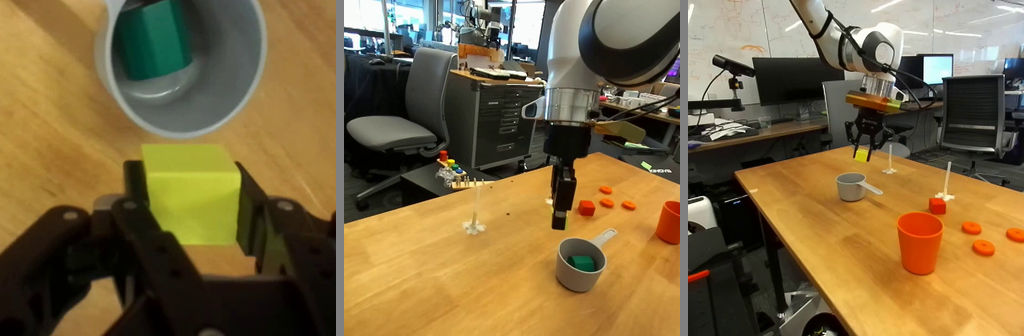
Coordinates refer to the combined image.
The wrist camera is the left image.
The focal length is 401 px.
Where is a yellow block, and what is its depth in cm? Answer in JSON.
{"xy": [193, 210], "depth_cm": 14.7}
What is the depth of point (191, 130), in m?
0.212
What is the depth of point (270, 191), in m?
0.305
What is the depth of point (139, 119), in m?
0.201
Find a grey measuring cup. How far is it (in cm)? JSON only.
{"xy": [242, 68], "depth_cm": 22.4}
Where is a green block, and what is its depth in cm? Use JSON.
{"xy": [155, 40], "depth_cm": 21.3}
